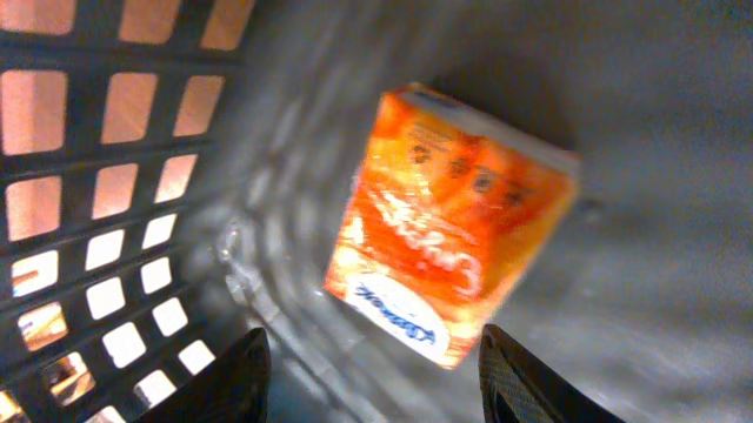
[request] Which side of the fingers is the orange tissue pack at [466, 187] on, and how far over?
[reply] right: 0.023 meters
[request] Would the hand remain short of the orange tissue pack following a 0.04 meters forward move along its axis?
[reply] no
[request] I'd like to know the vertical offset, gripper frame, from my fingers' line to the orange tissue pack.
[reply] up: 0.036 meters
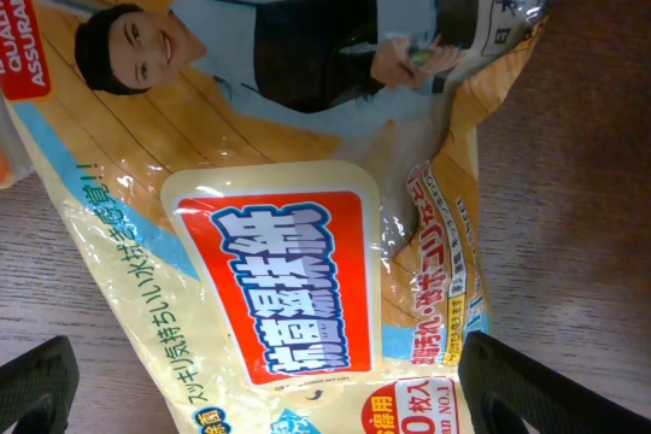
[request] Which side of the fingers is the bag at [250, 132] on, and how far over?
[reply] left: 0.003 meters
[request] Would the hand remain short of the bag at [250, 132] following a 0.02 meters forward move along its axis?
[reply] no
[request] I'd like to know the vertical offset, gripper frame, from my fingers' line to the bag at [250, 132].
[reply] up: 0.053 meters
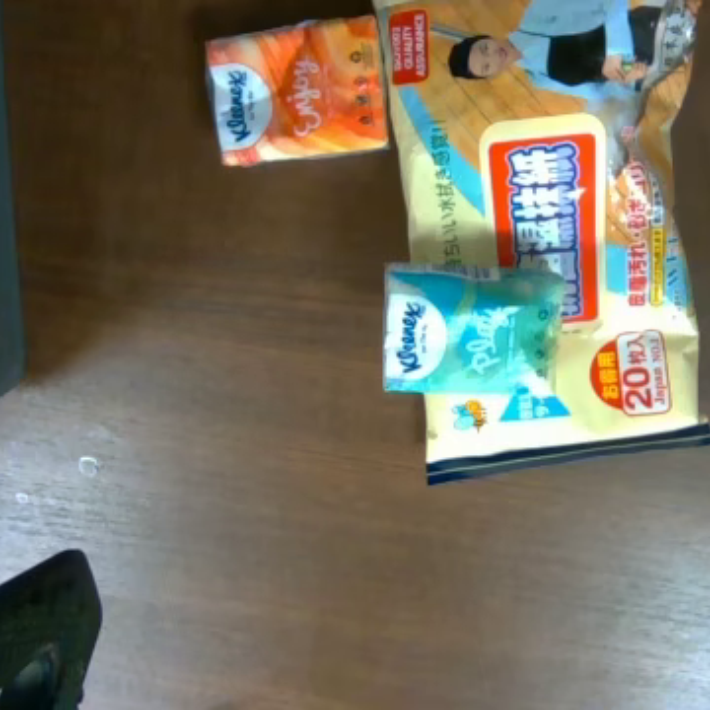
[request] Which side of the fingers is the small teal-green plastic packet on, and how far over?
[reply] right: 0.024 meters
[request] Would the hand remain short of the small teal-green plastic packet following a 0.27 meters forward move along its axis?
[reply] no
